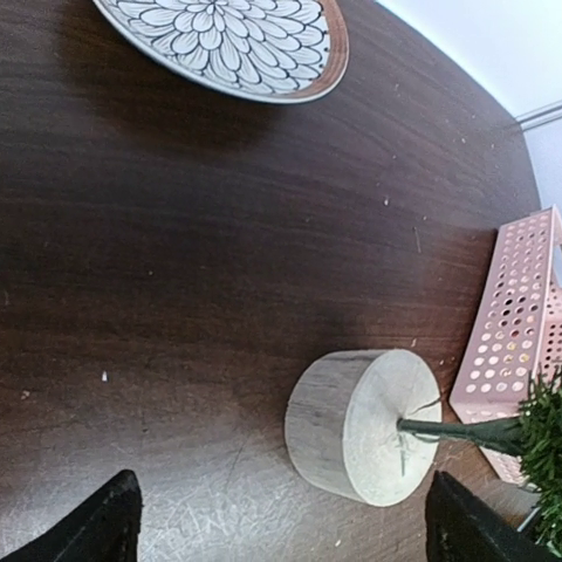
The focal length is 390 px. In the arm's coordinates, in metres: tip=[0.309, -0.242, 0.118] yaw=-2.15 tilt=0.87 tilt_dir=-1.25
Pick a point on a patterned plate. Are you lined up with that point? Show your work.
Patterned plate: at (274, 52)
Going straight down, the gripper lands at: (153, 438)
Error right in the image ≈ 0.056 m
Error up in the image ≈ 0.260 m
Image right, in the arm's axes = (cos(yaw), sin(yaw)) = (cos(-2.15), sin(-2.15)) = (-0.547, -0.837)
Image up, in the arm's axes = (-sin(yaw), cos(yaw)) = (0.837, -0.547)
Move = error right × image right + error up × image up = 0.056 × (-0.547, -0.837) + 0.260 × (0.837, -0.547) = (0.187, -0.189) m
Target = tip + move = (0.309, -0.242) + (0.187, -0.189) = (0.496, -0.431) m
Length of the move = √(0.187² + (-0.189)²) = 0.266 m
Lined up (within 0.02 m)? 0.266 ≥ 0.02, so no
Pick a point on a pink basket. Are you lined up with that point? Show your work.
Pink basket: at (526, 330)
Going straight down, the gripper lands at: (153, 438)
Error right in the image ≈ 0.303 m
Error up in the image ≈ 0.069 m
Image right, in the arm's axes = (cos(yaw), sin(yaw)) = (cos(-2.15), sin(-2.15)) = (-0.547, -0.837)
Image up, in the arm's axes = (-sin(yaw), cos(yaw)) = (0.837, -0.547)
Move = error right × image right + error up × image up = 0.303 × (-0.547, -0.837) + 0.069 × (0.837, -0.547) = (-0.108, -0.291) m
Target = tip + move = (0.309, -0.242) + (-0.108, -0.291) = (0.201, -0.533) m
Length of the move = √((-0.108)² + (-0.291)²) = 0.310 m
Lined up (within 0.02 m)? 0.310 ≥ 0.02, so no
